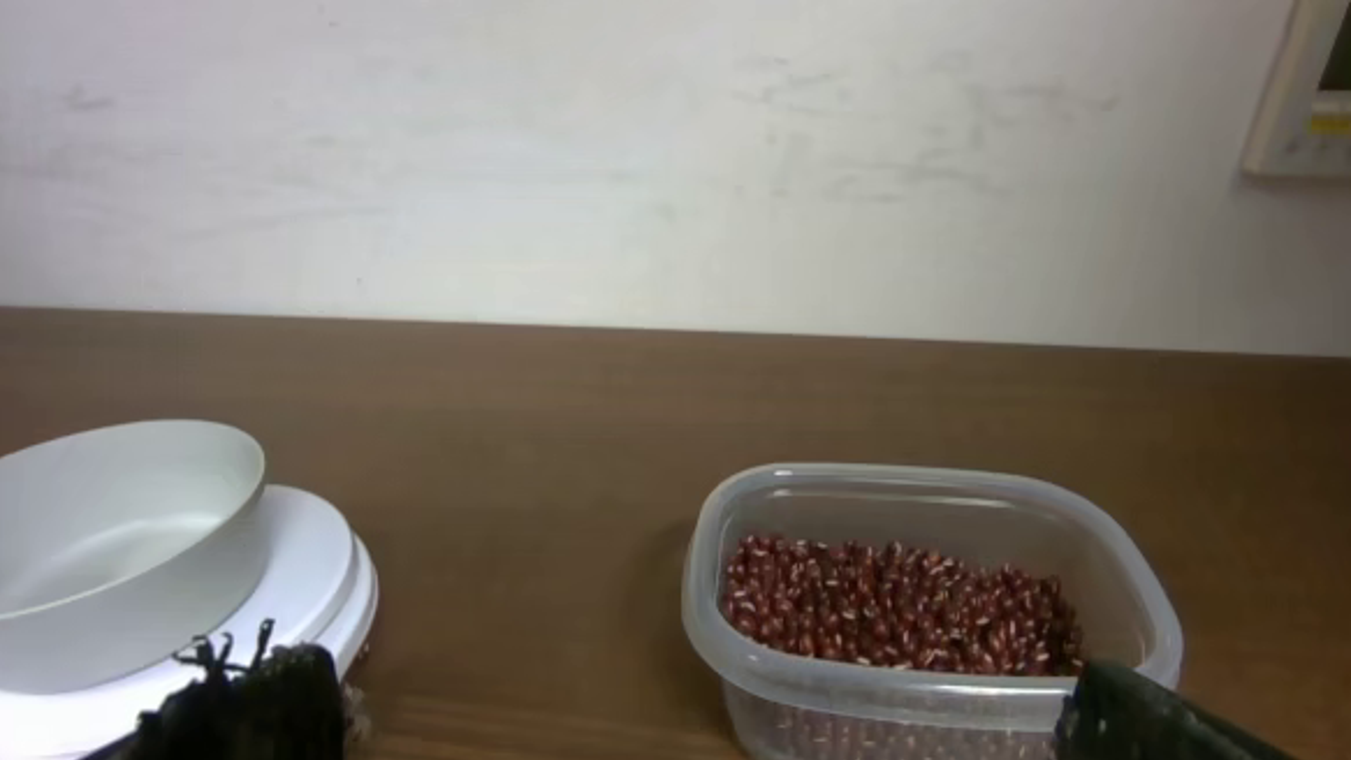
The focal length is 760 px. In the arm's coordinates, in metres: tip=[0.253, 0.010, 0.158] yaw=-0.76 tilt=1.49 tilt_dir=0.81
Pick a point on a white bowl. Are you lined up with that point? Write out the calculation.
White bowl: pixel (119, 534)
Spot straight below the gripper: below the picture
Offset right in the picture ~ -0.258 m
Offset up in the picture ~ 0.188 m
Picture right, in the arm's axes = (cos(yaw), sin(yaw)) = (cos(-0.76), sin(-0.76)) = (0.725, -0.689)
Picture up, in the arm's axes = (-sin(yaw), cos(yaw)) = (0.689, 0.725)
Move = offset right * picture right + offset up * picture up = -0.258 * (0.725, -0.689) + 0.188 * (0.689, 0.725) = (-0.058, 0.314) m
New position = tip + move = (0.253, 0.010) + (-0.058, 0.314) = (0.195, 0.324) m
Distance to move = sqrt((-0.058)**2 + 0.314**2) = 0.319 m
Lined up (within 0.02 m)? 0.319 >= 0.02, so no
